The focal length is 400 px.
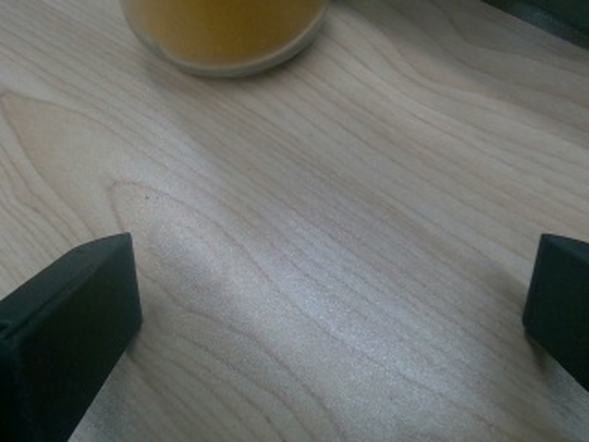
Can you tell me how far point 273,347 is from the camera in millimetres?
83

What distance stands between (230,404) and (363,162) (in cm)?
6.3

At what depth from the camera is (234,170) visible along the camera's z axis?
10.2 cm

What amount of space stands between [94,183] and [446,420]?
0.096 meters

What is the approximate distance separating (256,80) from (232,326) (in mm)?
70

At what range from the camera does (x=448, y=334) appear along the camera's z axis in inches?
3.26

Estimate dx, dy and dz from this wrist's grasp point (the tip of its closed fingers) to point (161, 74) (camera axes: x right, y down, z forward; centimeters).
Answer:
(-4.8, -4.9, 0.5)

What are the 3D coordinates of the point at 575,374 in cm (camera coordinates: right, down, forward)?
(4.7, 2.6, 6.6)

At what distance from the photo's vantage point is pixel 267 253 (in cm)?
9.2

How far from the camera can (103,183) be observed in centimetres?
10.1

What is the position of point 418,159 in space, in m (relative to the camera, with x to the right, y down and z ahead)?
(0.032, -0.016, 0.102)

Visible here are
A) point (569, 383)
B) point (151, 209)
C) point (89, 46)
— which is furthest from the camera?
point (89, 46)

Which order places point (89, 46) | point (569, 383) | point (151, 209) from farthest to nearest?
point (89, 46) > point (151, 209) > point (569, 383)

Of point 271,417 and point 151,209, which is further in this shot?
point 151,209

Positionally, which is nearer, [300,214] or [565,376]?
[565,376]

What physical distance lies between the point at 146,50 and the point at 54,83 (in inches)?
1.12

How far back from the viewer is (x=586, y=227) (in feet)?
0.303

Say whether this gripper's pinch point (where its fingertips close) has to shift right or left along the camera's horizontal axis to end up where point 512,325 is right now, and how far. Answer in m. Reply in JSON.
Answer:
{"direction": "right", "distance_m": 0.037}

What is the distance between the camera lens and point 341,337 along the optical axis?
83 millimetres

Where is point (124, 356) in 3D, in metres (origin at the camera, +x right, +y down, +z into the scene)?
(-0.033, 0.026, 0.078)

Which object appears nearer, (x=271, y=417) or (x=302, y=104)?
(x=271, y=417)

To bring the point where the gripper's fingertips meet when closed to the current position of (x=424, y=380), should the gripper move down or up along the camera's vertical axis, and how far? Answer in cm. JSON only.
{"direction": "down", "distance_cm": 2.5}

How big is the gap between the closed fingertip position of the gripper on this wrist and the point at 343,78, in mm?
48

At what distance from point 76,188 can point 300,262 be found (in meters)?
0.060

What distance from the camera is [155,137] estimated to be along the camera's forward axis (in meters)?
0.107

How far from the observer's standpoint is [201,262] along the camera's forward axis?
0.091m
